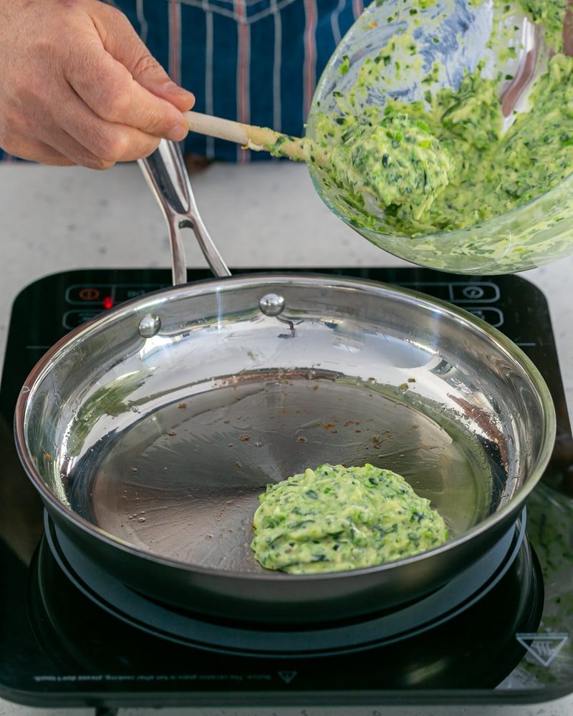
The estimated depth of the pan handle at pixel column 179, row 207 from the camera is 76.6 cm.
From where the picture was taken, the stainless steel frying pan is about 72.9 cm away.
The wooden spoon handle at pixel column 247, row 136 appears at a camera distance of 70.7 cm.
The depth of pixel column 505, row 450 is 70.3 cm.
The distance from the wooden spoon handle at pixel column 247, row 136 to the pan handle at pixel column 179, row 207 is 7.7 cm.
Pixel column 549, row 159 has a depth from the camera of 71.4 cm.
